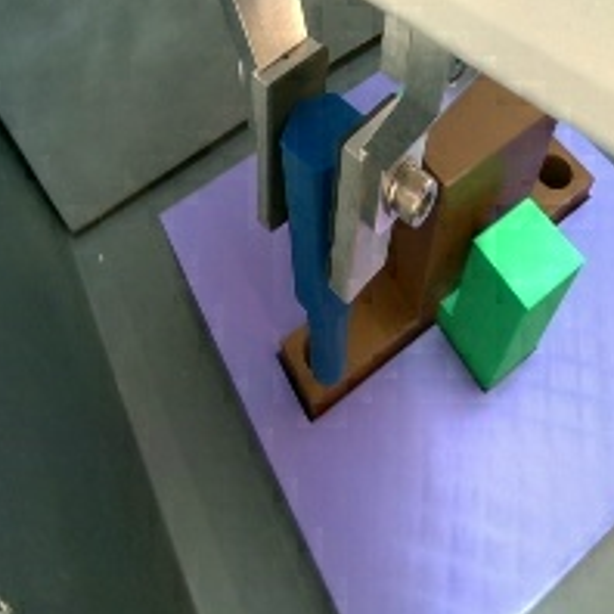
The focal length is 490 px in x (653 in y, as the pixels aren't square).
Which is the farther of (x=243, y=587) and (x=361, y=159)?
(x=243, y=587)

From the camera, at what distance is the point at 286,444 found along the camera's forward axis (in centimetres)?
22.4

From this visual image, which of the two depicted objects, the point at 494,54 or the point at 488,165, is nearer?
the point at 494,54

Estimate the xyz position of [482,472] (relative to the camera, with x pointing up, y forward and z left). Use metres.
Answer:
(-0.055, 0.214, -0.077)

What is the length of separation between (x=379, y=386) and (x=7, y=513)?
0.16 m

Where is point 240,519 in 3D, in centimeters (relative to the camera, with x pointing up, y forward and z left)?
(-8.8, 26.3, 3.7)

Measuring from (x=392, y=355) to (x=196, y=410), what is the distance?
123mm

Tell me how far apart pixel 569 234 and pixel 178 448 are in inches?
9.23

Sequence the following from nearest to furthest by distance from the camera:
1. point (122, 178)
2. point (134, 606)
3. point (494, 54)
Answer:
point (494, 54) → point (134, 606) → point (122, 178)

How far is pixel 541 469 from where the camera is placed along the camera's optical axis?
8.39 inches

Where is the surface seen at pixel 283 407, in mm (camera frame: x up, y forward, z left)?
(-36, 232, 11)

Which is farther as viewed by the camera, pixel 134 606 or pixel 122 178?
pixel 122 178

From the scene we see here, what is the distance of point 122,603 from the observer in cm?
20.0

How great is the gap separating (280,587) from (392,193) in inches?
7.45

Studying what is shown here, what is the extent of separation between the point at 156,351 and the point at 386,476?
0.17 metres

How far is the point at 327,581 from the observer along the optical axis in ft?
0.65

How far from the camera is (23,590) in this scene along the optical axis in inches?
6.22

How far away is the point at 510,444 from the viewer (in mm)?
218

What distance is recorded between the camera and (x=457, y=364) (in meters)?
0.24

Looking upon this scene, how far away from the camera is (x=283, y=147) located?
132mm

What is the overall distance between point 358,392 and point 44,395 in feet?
0.50

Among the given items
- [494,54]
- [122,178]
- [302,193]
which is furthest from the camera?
[122,178]

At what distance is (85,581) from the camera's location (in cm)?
18.7
